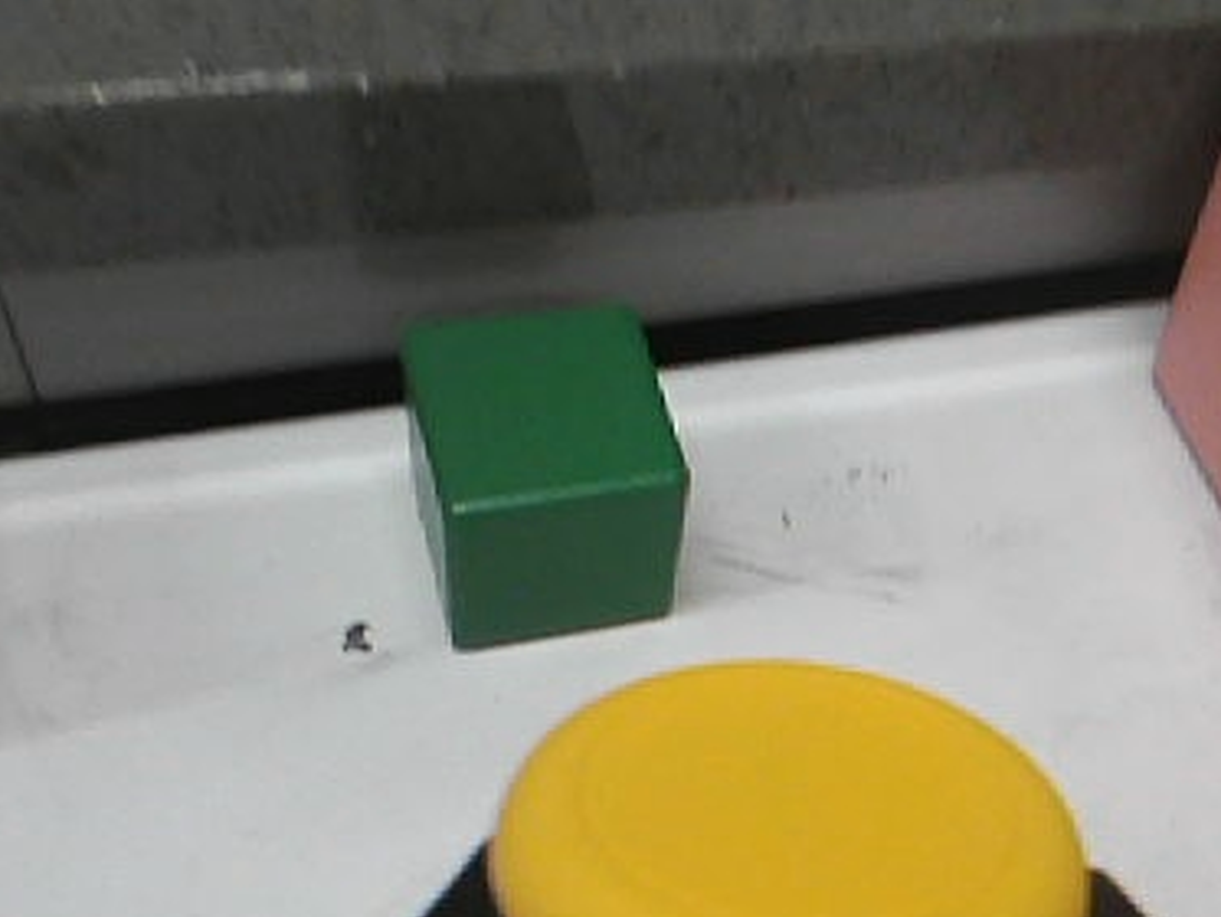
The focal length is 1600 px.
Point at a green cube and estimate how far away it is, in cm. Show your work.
Position in the image: (551, 463)
Edges: (533, 314), (568, 630)
Size in the image = √((568 - 533)² + (630 - 314)²) = 318 px
True size ≈ 6.6 cm
Depth = focal length × true size / size in the image = 1600 × 6.6 / 318 = 33.2 cm
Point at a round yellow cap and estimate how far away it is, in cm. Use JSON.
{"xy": [790, 872], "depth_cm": 10.0}
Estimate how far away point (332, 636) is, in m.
0.339
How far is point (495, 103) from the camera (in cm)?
30.7
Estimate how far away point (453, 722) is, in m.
0.332
